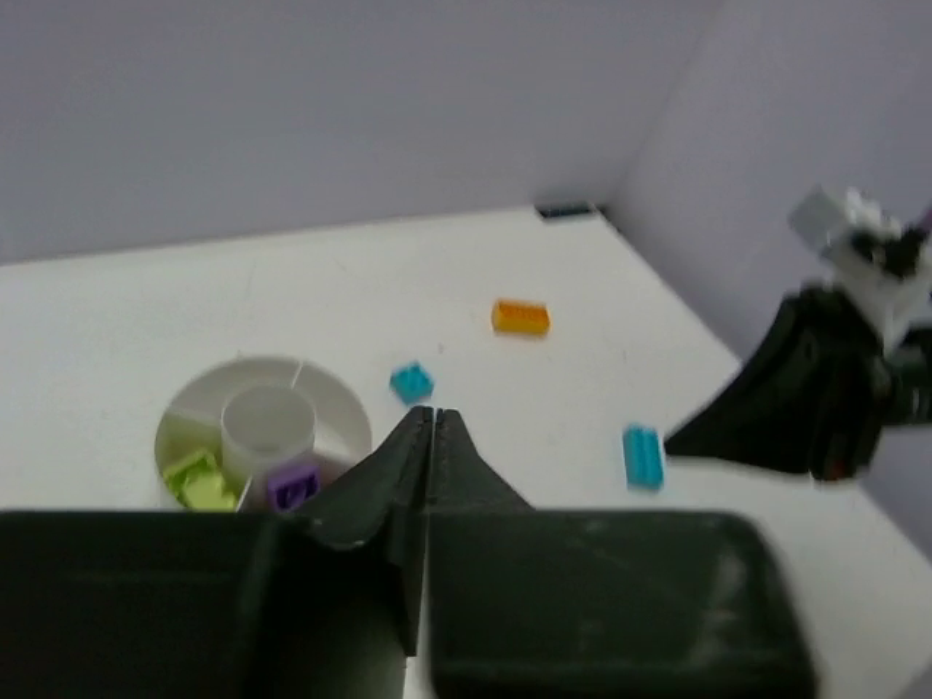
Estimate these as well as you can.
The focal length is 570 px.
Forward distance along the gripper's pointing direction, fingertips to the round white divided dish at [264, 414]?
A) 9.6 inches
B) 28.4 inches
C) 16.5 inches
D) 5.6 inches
D)
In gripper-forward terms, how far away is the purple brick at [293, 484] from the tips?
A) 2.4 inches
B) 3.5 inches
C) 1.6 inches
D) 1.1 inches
B)
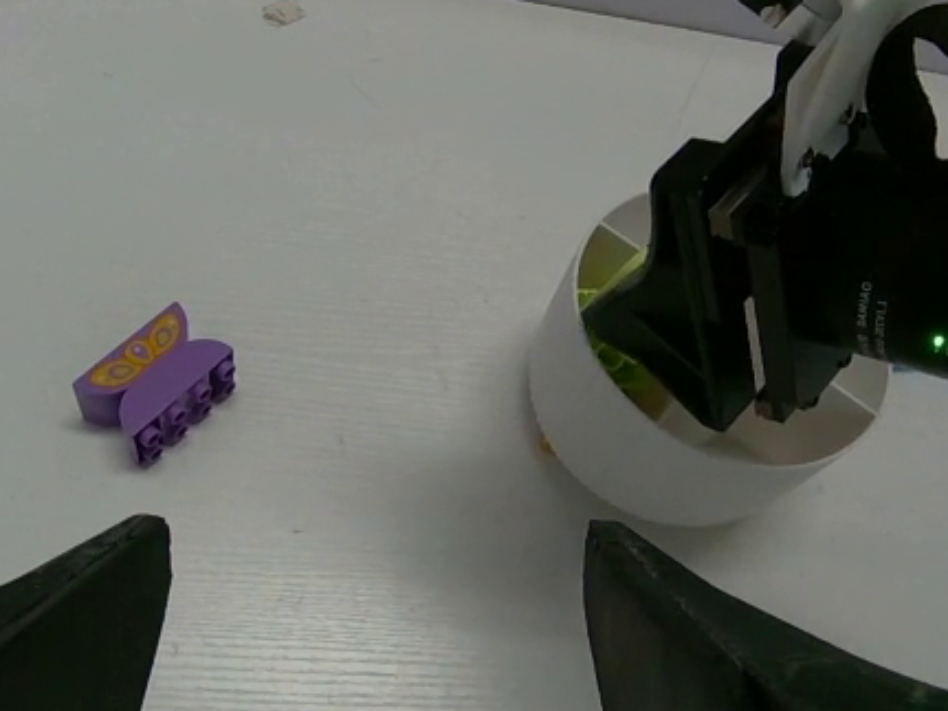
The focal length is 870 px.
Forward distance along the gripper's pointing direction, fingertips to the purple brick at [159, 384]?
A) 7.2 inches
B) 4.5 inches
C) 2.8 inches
A)
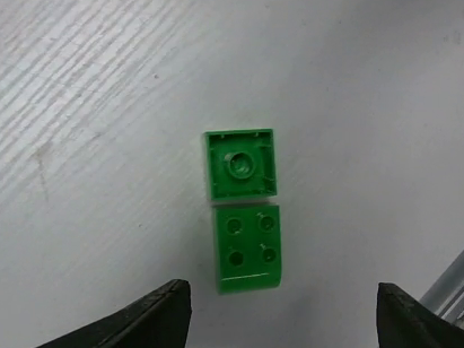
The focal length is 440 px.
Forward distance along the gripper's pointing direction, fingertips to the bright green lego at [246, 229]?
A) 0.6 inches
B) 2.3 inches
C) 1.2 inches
B)
